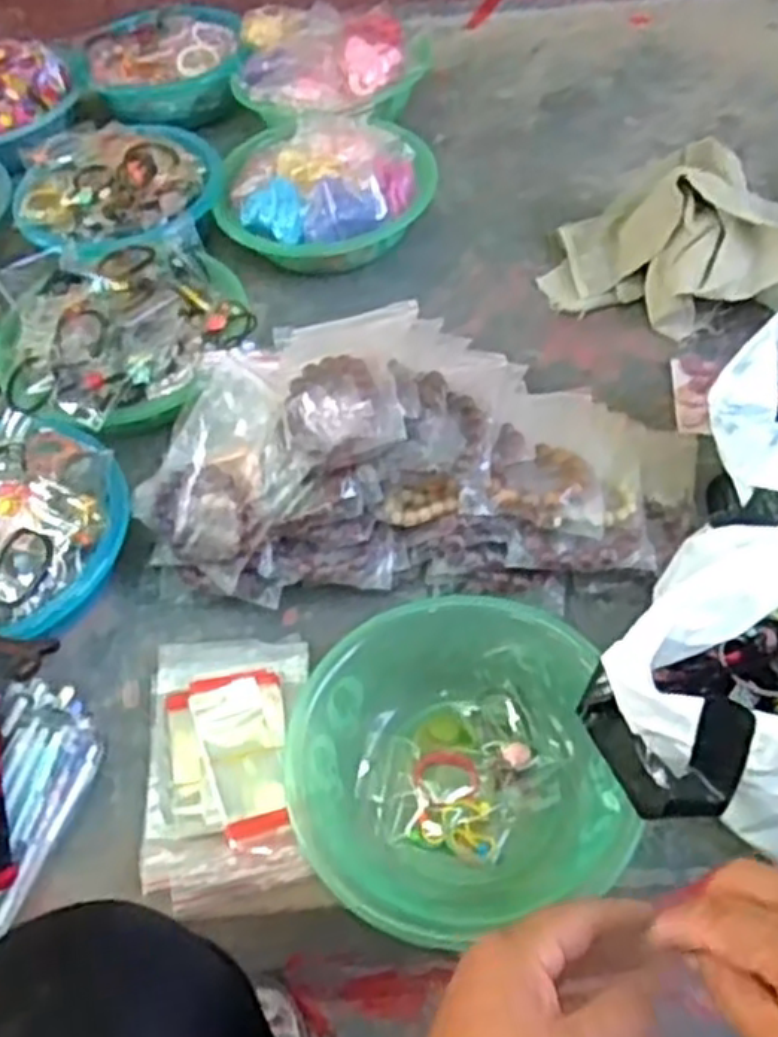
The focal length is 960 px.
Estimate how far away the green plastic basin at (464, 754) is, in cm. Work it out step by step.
Opposite edges: (290, 822), (643, 822)
Physical span: about 24.6 cm
Apparent span = 643 - 290 = 353 px
Distance from the camera = focal length * physical span / apparent span = 960 * 24.6 / 353 = 66.9 cm
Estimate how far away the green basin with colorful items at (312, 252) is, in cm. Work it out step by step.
Opposite edges: (215, 201), (435, 195)
Physical span: about 23.8 cm
Apparent span = sqrt((435 - 215)^2 + (201 - 195)^2) = 220 px
Distance from the camera = focal length * physical span / apparent span = 960 * 23.8 / 220 = 103.9 cm
